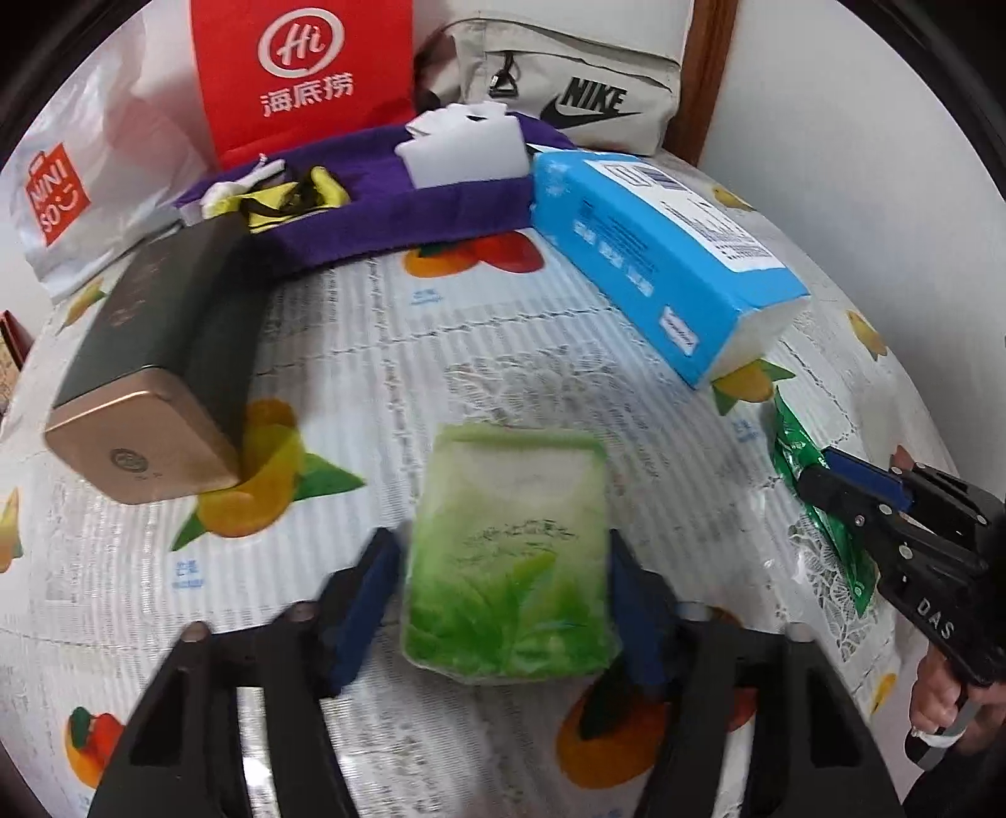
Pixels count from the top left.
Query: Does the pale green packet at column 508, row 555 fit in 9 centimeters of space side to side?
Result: yes
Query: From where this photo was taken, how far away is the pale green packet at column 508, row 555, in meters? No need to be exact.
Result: 0.10 meters
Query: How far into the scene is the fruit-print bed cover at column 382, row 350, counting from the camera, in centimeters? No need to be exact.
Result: 17 centimeters
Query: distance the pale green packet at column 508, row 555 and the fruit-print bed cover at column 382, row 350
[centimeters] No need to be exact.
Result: 11 centimeters
